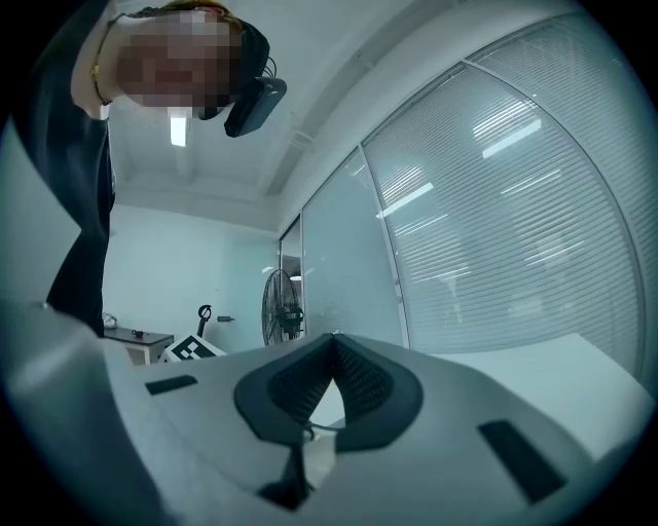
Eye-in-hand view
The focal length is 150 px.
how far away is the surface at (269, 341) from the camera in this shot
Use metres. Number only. 1.28
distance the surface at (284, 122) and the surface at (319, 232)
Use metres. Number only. 1.70
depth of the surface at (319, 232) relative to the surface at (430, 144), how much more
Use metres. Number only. 0.86
